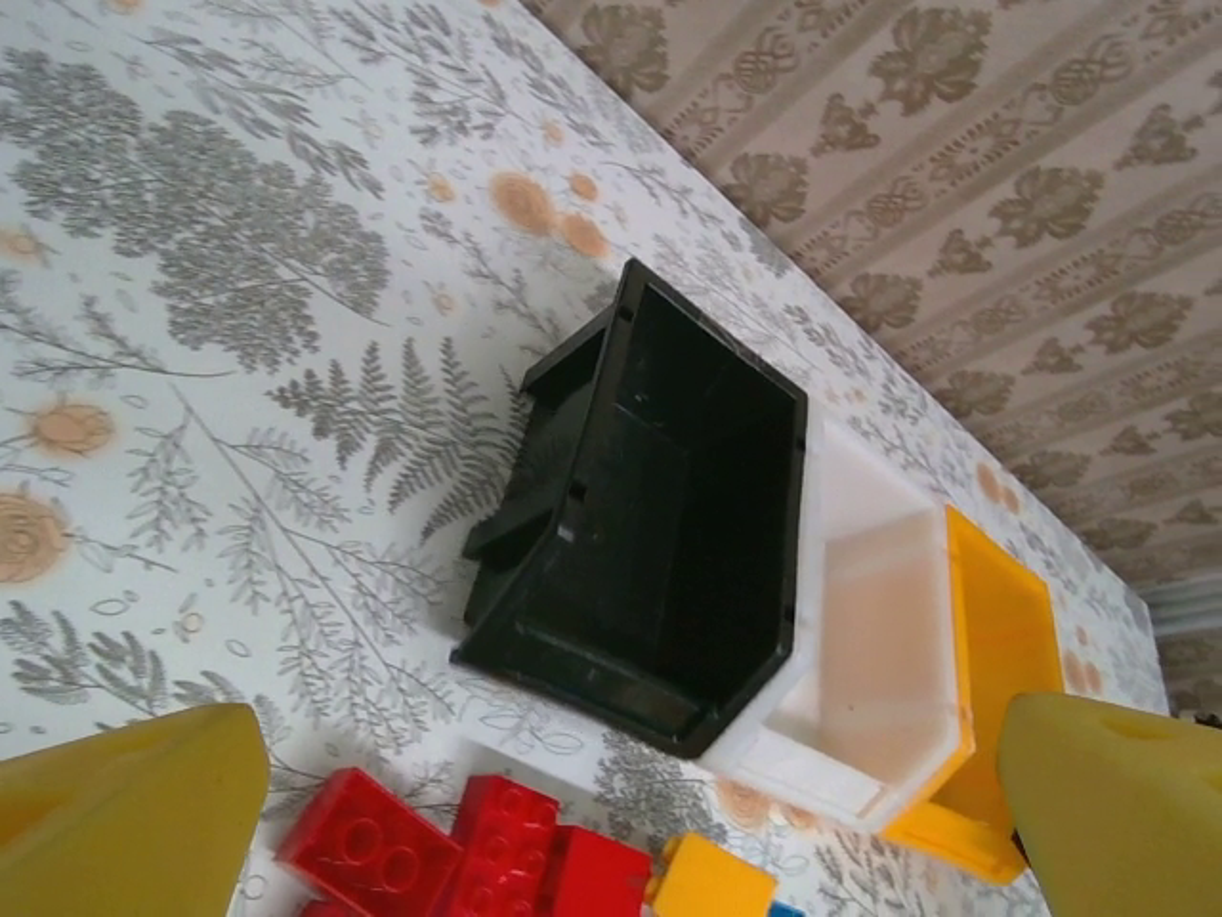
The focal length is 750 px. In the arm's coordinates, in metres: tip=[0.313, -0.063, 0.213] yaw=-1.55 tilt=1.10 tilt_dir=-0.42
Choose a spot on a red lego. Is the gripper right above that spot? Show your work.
Red lego: at (358, 845)
Where the gripper would land: (221, 806)
Error right in the picture ~ 0.038 m
Error up in the picture ~ -0.011 m
Picture right, in the arm's axes = (cos(yaw), sin(yaw)) = (cos(-1.55), sin(-1.55)) = (0.021, -1.000)
Picture up, in the arm's axes = (-sin(yaw), cos(yaw)) = (1.000, 0.021)
Move = error right * picture right + error up * picture up = 0.038 * (0.021, -1.000) + (-0.011) * (1.000, 0.021) = (-0.010, -0.038) m
New position = tip + move = (0.313, -0.063) + (-0.010, -0.038) = (0.303, -0.101) m
Distance to move = sqrt((-0.010)**2 + (-0.038)**2) = 0.039 m
Lined up (within 0.02 m)? 0.039 >= 0.02, so no
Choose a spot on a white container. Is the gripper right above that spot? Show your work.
White container: at (850, 730)
Where the gripper would land: (221, 806)
Error right in the picture ~ 0.299 m
Error up in the picture ~ 0.044 m
Picture right, in the arm's axes = (cos(yaw), sin(yaw)) = (cos(-1.55), sin(-1.55)) = (0.021, -1.000)
Picture up, in the arm's axes = (-sin(yaw), cos(yaw)) = (1.000, 0.021)
Move = error right * picture right + error up * picture up = 0.299 * (0.021, -1.000) + 0.044 * (1.000, 0.021) = (0.050, -0.298) m
New position = tip + move = (0.313, -0.063) + (0.050, -0.298) = (0.363, -0.361) m
Distance to move = sqrt(0.050**2 + (-0.298)**2) = 0.302 m
Lined up (within 0.02 m)? 0.302 >= 0.02, so no
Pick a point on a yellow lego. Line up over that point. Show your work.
Yellow lego: at (707, 879)
Where the gripper would land: (221, 806)
Error right in the picture ~ 0.168 m
Error up in the picture ~ -0.022 m
Picture right, in the arm's axes = (cos(yaw), sin(yaw)) = (cos(-1.55), sin(-1.55)) = (0.021, -1.000)
Picture up, in the arm's axes = (-sin(yaw), cos(yaw)) = (1.000, 0.021)
Move = error right * picture right + error up * picture up = 0.168 * (0.021, -1.000) + (-0.022) * (1.000, 0.021) = (-0.018, -0.168) m
New position = tip + move = (0.313, -0.063) + (-0.018, -0.168) = (0.295, -0.231) m
Distance to move = sqrt((-0.018)**2 + (-0.168)**2) = 0.169 m
Lined up already (within 0.02 m)? 0.169 >= 0.02, so no
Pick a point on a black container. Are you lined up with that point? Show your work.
Black container: at (634, 553)
Where the gripper would land: (221, 806)
Error right in the picture ~ 0.164 m
Error up in the picture ~ 0.120 m
Picture right, in the arm's axes = (cos(yaw), sin(yaw)) = (cos(-1.55), sin(-1.55)) = (0.021, -1.000)
Picture up, in the arm's axes = (-sin(yaw), cos(yaw)) = (1.000, 0.021)
Move = error right * picture right + error up * picture up = 0.164 * (0.021, -1.000) + 0.120 * (1.000, 0.021) = (0.123, -0.161) m
New position = tip + move = (0.313, -0.063) + (0.123, -0.161) = (0.436, -0.224) m
Distance to move = sqrt(0.123**2 + (-0.161)**2) = 0.203 m
Lined up (within 0.02 m)? 0.203 >= 0.02, so no
